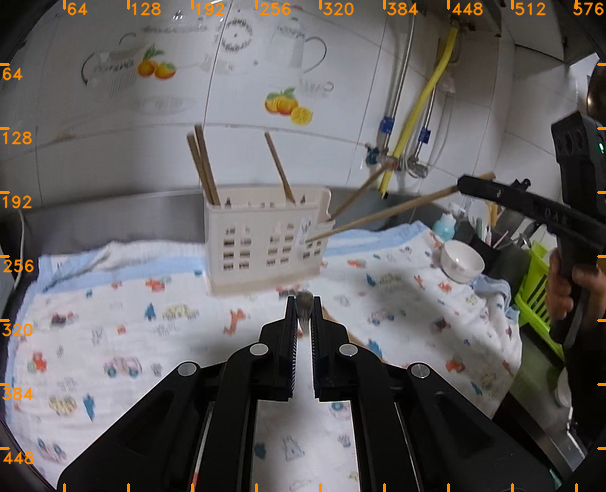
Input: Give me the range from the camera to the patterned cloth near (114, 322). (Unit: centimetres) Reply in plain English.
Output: In camera coordinates, the patterned cloth near (114, 322) has a depth of 22.1 cm.
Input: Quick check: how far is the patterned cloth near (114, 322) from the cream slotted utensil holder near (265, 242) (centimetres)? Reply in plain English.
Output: The distance separating the patterned cloth near (114, 322) and the cream slotted utensil holder near (265, 242) is roughly 24.5 cm.
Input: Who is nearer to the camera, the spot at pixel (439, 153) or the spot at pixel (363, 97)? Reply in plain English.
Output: Of the spot at pixel (439, 153) and the spot at pixel (363, 97), the one in front from the camera's view is the spot at pixel (363, 97).
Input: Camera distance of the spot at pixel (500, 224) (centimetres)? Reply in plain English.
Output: The spot at pixel (500, 224) appears at a camera distance of 61.2 cm.
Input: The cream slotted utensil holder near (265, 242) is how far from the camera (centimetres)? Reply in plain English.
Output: The cream slotted utensil holder near (265, 242) appears at a camera distance of 30.6 cm.
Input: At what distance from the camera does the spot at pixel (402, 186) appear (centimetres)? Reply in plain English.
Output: The scene depth at the spot at pixel (402, 186) is 64.7 cm.
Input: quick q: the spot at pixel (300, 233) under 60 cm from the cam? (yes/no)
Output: yes
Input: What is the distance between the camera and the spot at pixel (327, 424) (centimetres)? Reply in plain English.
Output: The estimated depth of the spot at pixel (327, 424) from the camera is 19.4 cm.
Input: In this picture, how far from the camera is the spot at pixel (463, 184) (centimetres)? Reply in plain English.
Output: Along the camera's viewing axis, the spot at pixel (463, 184) is 16.3 cm out.
